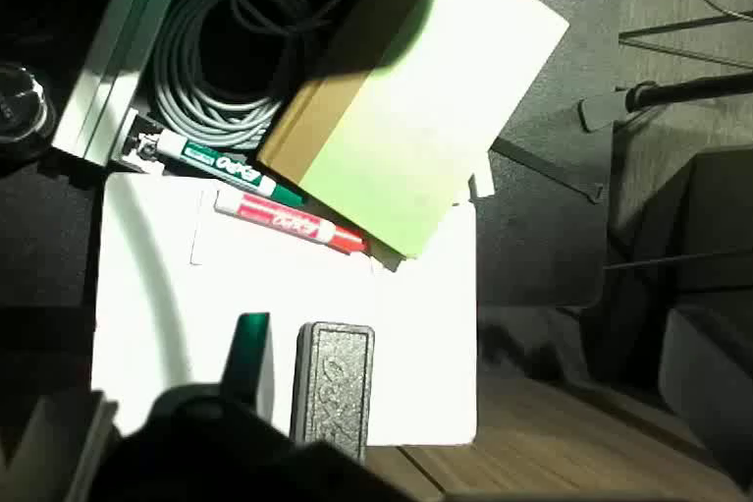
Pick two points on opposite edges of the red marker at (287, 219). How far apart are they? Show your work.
Real size ≈ 11.9 cm
Endpoints: (218, 197), (365, 245)
Apparent size = √((365 − 218)² + (245 − 197)²) = 155 px
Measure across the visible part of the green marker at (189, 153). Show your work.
Real size ≈ 13.6 cm
Endpoints: (129, 131), (300, 195)
Apparent size = √((300 − 129)² + (195 − 131)²) = 183 px
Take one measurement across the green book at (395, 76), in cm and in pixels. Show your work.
Real size ≈ 14.7 cm
Endpoints: (334, 36), (493, 139)
Apparent size = √((493 − 334)² + (139 − 36)²) = 189 px
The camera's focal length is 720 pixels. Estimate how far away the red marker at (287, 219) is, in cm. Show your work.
Distance = focal length × real size / apparent size = 720 × 11.9 / 155 = 55.3 cm
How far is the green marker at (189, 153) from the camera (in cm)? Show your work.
Distance = focal length × real size / apparent size = 720 × 13.6 / 183 = 53.5 cm
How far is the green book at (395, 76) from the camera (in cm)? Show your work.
Distance = focal length × real size / apparent size = 720 × 14.7 / 189 = 56.0 cm
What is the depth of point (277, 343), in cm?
55.3
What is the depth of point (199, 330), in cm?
53.9
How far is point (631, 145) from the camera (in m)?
1.799
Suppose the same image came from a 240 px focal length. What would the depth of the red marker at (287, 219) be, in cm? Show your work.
Distance = focal length × real size / apparent size = 240 × 11.9 / 155 = 18.4 cm
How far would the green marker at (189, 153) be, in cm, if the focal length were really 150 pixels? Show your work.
Distance = focal length × real size / apparent size = 150 × 13.6 / 183 = 11.1 cm
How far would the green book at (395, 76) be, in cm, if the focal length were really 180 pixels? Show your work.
Distance = focal length × real size / apparent size = 180 × 14.7 / 189 = 14.0 cm
